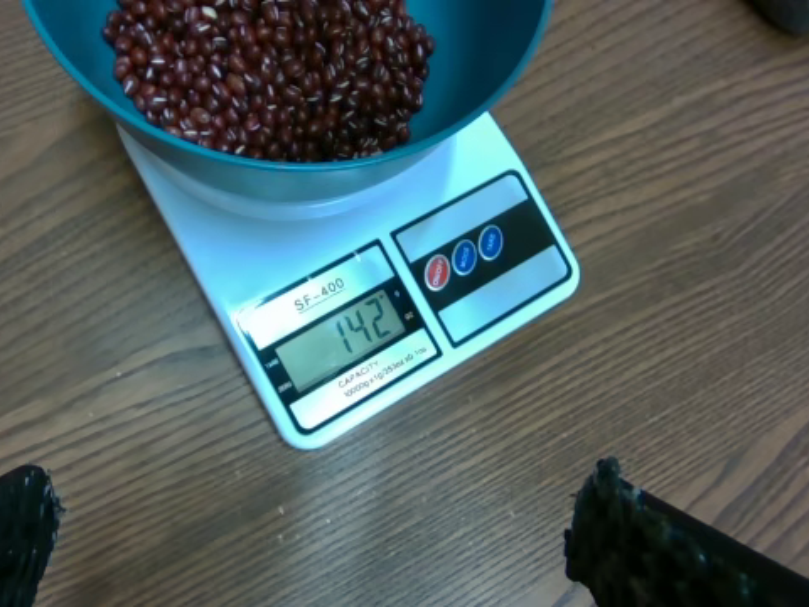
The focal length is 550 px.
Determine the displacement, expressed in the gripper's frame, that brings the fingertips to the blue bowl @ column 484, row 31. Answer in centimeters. 6.0 centimeters to the right, 7.5 centimeters up, 15.8 centimeters forward
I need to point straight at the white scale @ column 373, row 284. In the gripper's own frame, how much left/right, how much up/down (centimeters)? 2.1 centimeters to the right, 2.0 centimeters down
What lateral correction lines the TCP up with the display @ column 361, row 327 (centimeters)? 1.5 centimeters to the right
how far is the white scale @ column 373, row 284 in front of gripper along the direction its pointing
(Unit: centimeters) About 13.8 centimeters
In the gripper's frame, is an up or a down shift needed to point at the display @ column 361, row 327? Down
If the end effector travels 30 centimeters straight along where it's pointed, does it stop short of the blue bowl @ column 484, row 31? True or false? False
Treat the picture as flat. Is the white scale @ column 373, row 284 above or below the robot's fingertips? Above
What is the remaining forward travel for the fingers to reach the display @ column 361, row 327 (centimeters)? About 12.7 centimeters
